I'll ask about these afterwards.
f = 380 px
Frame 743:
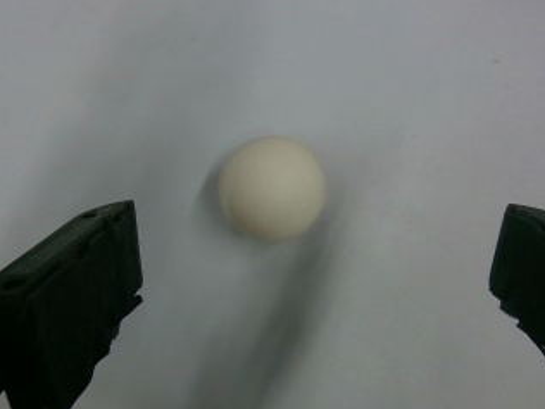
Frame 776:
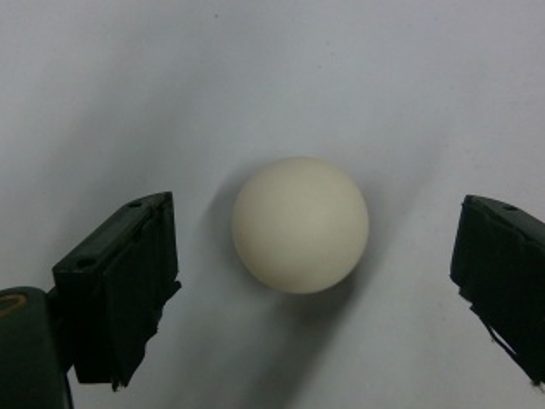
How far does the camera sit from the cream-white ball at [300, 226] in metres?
0.09 metres.
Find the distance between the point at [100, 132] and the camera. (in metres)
0.13 metres.
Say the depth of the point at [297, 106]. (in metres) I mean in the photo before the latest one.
0.17 metres.
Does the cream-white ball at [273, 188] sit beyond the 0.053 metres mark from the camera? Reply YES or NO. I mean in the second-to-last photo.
YES.
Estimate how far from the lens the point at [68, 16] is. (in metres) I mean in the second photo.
0.13 metres.
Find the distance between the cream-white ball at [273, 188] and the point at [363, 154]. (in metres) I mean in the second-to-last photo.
0.06 metres.
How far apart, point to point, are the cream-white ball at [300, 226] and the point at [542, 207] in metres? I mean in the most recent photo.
0.10 metres.
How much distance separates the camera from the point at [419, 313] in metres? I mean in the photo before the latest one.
0.16 metres.
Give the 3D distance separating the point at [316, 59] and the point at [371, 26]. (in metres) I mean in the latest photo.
0.02 metres.
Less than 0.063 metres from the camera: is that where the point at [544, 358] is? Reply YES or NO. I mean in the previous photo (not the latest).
NO.
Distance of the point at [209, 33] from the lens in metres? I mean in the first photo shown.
0.17 metres.
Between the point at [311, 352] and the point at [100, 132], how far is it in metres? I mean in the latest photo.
0.11 metres.
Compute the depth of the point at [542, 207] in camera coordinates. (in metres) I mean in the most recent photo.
0.13 metres.
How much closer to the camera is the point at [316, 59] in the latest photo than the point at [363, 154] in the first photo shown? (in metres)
0.03 metres.
